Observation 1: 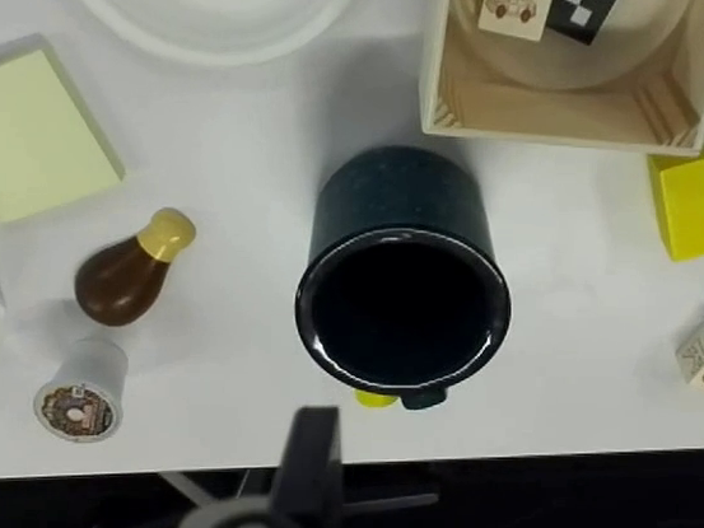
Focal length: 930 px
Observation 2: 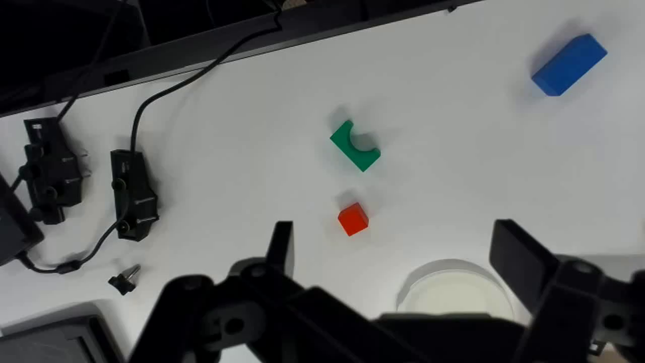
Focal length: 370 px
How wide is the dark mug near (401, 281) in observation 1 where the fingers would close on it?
0.098 m

